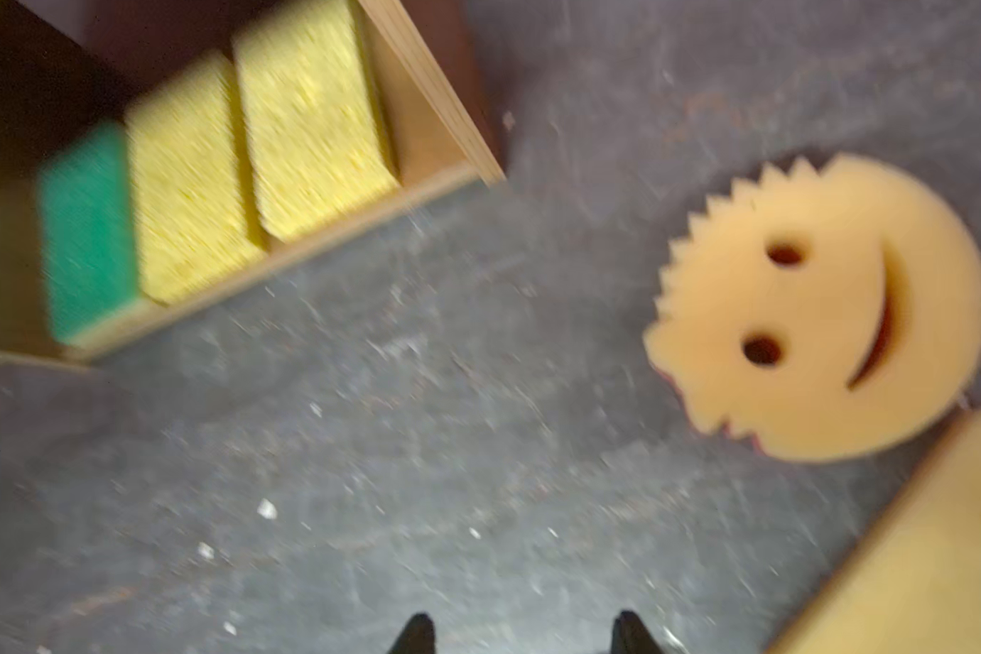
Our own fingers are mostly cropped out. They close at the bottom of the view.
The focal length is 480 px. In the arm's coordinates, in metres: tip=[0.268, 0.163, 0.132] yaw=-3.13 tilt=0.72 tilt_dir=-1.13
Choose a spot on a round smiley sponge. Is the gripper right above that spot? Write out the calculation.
Round smiley sponge: pixel (815, 336)
Spot straight below the gripper: (606, 543)
Error right in the image: about 0.079 m
Error up in the image: about 0.072 m
Image right, in the arm's axes = (cos(yaw), sin(yaw)) = (cos(-3.13), sin(-3.13)) = (-1.000, -0.012)
Image up, in the arm's axes = (-sin(yaw), cos(yaw)) = (0.012, -1.000)
Move = error right * image right + error up * image up = 0.079 * (-1.000, -0.012) + 0.072 * (0.012, -1.000) = (-0.078, -0.073) m
New position = tip + move = (0.268, 0.163) + (-0.078, -0.073) = (0.190, 0.090) m
Distance to move = sqrt((-0.078)^2 + (-0.073)^2) = 0.107 m
Lined up (within 0.02 m)? 0.107 >= 0.02, so no
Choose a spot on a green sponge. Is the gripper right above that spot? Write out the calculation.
Green sponge: pixel (81, 182)
Spot straight below the gripper: (606, 543)
Error right in the image: about -0.312 m
Error up in the image: about 0.195 m
Image right, in the arm's axes = (cos(yaw), sin(yaw)) = (cos(-3.13), sin(-3.13)) = (-1.000, -0.012)
Image up, in the arm's axes = (-sin(yaw), cos(yaw)) = (0.012, -1.000)
Move = error right * image right + error up * image up = -0.312 * (-1.000, -0.012) + 0.195 * (0.012, -1.000) = (0.314, -0.191) m
New position = tip + move = (0.268, 0.163) + (0.314, -0.191) = (0.582, -0.028) m
Distance to move = sqrt(0.314^2 + (-0.191)^2) = 0.368 m
Lined up (within 0.02 m)? 0.368 >= 0.02, so no
